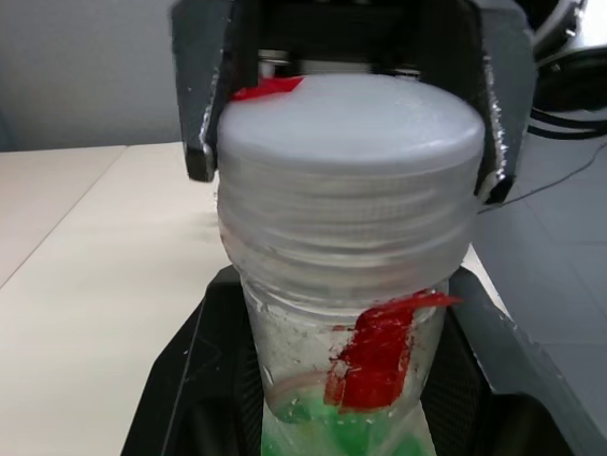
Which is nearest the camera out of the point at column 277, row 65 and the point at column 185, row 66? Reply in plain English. Between the point at column 277, row 65 and the point at column 185, row 66, the lens is nearest to the point at column 185, row 66.
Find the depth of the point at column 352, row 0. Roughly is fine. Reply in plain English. The point at column 352, row 0 has a depth from the camera of 4 inches.
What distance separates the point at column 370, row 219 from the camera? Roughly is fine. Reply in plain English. From the viewpoint of this photo, the point at column 370, row 219 is 2 inches away.
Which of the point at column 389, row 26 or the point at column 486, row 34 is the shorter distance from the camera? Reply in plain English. In the comparison between the point at column 389, row 26 and the point at column 486, row 34, the closer to the camera is the point at column 486, row 34.
